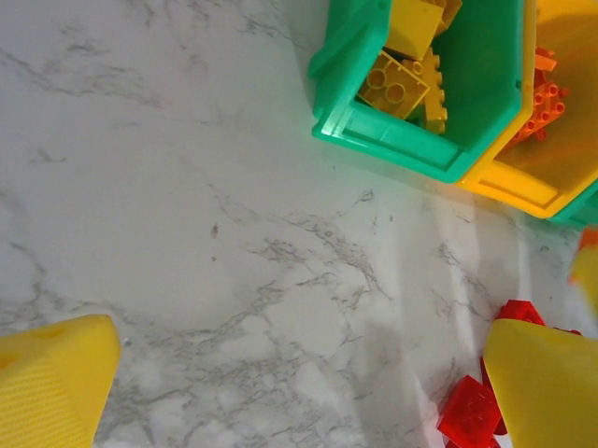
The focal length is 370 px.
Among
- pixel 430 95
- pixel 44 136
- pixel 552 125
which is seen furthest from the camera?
pixel 552 125

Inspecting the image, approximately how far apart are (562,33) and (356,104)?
0.252m

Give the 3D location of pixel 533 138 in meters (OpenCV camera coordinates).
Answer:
(0.221, -0.078, 0.338)

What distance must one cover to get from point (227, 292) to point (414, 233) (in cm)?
15.5

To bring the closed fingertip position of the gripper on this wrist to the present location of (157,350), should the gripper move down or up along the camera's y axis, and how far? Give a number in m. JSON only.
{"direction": "down", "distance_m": 0.039}

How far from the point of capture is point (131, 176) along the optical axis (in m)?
0.197

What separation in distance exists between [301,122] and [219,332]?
0.478 feet

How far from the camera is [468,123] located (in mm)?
257

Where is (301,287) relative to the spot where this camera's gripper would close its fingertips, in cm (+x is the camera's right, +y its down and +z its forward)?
(0.1, 1.3, 14.3)

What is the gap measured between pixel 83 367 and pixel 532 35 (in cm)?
30.9

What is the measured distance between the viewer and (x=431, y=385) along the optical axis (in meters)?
0.280

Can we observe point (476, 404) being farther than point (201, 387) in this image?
Yes

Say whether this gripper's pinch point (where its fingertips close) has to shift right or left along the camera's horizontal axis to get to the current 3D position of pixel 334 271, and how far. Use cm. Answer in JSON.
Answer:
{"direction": "right", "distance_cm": 2.4}

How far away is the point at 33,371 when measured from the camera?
0.221 ft

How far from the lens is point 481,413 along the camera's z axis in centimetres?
26.2

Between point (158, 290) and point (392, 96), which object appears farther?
point (392, 96)

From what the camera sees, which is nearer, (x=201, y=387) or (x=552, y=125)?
(x=201, y=387)

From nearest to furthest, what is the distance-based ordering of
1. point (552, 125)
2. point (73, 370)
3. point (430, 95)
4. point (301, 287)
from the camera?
point (73, 370)
point (301, 287)
point (430, 95)
point (552, 125)

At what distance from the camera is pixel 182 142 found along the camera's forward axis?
0.212 meters

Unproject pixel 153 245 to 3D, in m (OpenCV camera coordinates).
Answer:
(-0.079, 0.012, 0.199)

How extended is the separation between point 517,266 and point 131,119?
346 mm

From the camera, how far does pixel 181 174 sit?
0.210 metres

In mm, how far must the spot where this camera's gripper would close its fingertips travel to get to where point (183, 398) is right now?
138

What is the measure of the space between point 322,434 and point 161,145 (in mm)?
205

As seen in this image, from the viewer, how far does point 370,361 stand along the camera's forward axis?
25.7 cm

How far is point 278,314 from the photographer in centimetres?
22.9

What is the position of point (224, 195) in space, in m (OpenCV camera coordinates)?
(-0.044, -0.016, 0.220)
